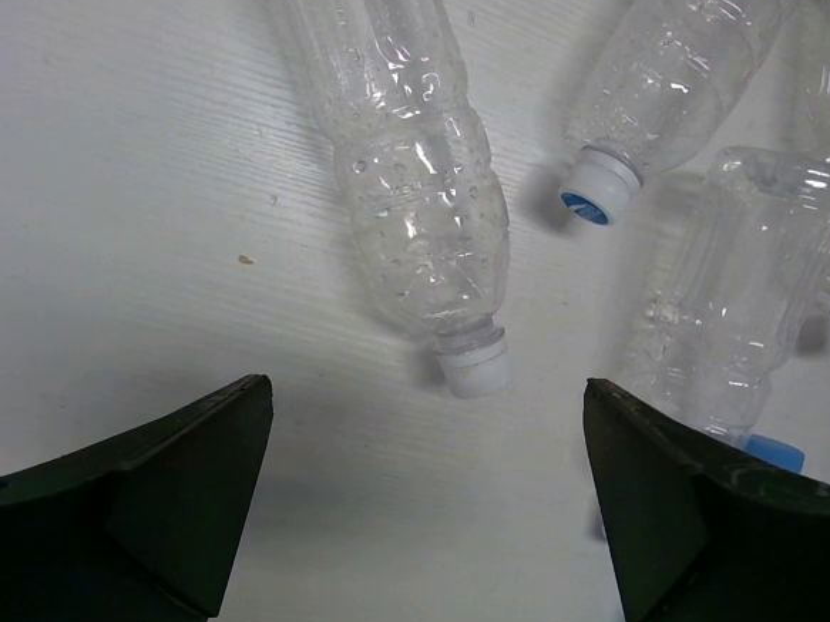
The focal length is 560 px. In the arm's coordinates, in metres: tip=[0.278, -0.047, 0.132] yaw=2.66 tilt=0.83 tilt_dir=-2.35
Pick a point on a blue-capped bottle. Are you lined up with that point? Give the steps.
Blue-capped bottle: pixel (666, 66)
Spot straight below the gripper: (358, 338)
Error right in the picture ≈ 0.124 m
Error up in the picture ≈ 0.118 m
Picture right, in the arm's axes = (cos(yaw), sin(yaw)) = (cos(2.66), sin(2.66)) = (-0.886, 0.463)
Picture up, in the arm's axes = (-sin(yaw), cos(yaw)) = (-0.463, -0.886)
Move = error right * picture right + error up * picture up = 0.124 * (-0.886, 0.463) + 0.118 * (-0.463, -0.886) = (-0.164, -0.047) m
Goal = tip + move = (0.278, -0.047) + (-0.164, -0.047) = (0.114, -0.094) m
Length of the move = sqrt((-0.164)^2 + (-0.047)^2) = 0.171 m
Lined up (within 0.02 m)? 0.171 >= 0.02, so no
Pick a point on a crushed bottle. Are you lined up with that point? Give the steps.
Crushed bottle: pixel (741, 301)
Spot straight below the gripper: (358, 338)
Error right in the picture ≈ 0.184 m
Error up in the picture ≈ 0.017 m
Picture right, in the arm's axes = (cos(yaw), sin(yaw)) = (cos(2.66), sin(2.66)) = (-0.886, 0.463)
Picture up, in the arm's axes = (-sin(yaw), cos(yaw)) = (-0.463, -0.886)
Move = error right * picture right + error up * picture up = 0.184 * (-0.886, 0.463) + 0.017 * (-0.463, -0.886) = (-0.171, 0.070) m
Goal = tip + move = (0.278, -0.047) + (-0.171, 0.070) = (0.107, 0.023) m
Length of the move = sqrt((-0.171)^2 + 0.070^2) = 0.185 m
Lined up (within 0.02 m)? 0.185 >= 0.02, so no
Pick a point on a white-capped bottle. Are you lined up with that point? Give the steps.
White-capped bottle: pixel (413, 165)
Spot straight below the gripper: (358, 338)
Error right in the picture ≈ 0.013 m
Error up in the picture ≈ 0.070 m
Picture right, in the arm's axes = (cos(yaw), sin(yaw)) = (cos(2.66), sin(2.66)) = (-0.886, 0.463)
Picture up, in the arm's axes = (-sin(yaw), cos(yaw)) = (-0.463, -0.886)
Move = error right * picture right + error up * picture up = 0.013 * (-0.886, 0.463) + 0.070 * (-0.463, -0.886) = (-0.044, -0.056) m
Goal = tip + move = (0.278, -0.047) + (-0.044, -0.056) = (0.234, -0.103) m
Length of the move = sqrt((-0.044)^2 + (-0.056)^2) = 0.071 m
Lined up (within 0.02 m)? 0.071 >= 0.02, so no
